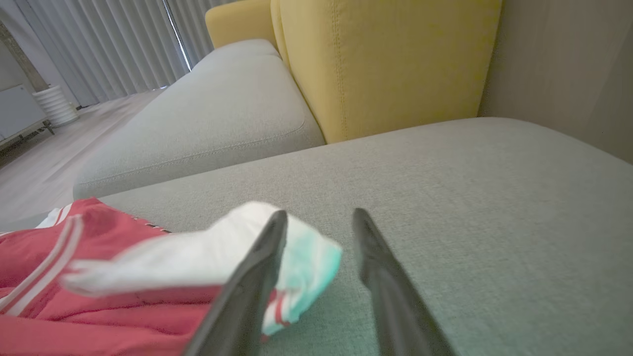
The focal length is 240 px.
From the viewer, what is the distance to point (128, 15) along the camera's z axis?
2.67m

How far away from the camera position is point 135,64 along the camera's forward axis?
296.4 cm

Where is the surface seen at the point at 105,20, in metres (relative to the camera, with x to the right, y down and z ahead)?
(-2.435, -2.051, 2.647)

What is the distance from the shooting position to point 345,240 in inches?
7.48

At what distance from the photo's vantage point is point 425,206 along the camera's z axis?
20.9cm

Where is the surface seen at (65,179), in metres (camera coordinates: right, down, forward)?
(-1.466, -0.110, 1.364)

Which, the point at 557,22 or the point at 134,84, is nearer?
the point at 557,22

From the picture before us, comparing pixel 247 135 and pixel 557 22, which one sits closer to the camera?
pixel 557 22

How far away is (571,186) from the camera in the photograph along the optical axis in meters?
0.21

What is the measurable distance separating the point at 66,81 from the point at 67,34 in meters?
0.57

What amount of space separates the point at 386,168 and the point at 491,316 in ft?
0.54

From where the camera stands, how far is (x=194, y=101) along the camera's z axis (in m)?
0.68

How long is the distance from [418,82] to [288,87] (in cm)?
44.8

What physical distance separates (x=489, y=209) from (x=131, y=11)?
156.32 inches

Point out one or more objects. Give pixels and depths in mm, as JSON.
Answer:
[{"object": "yellow backrest", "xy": [385, 65], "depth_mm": 390}]

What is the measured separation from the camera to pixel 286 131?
1.680ft

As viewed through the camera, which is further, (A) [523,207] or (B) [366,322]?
(A) [523,207]

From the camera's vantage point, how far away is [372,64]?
38.9cm
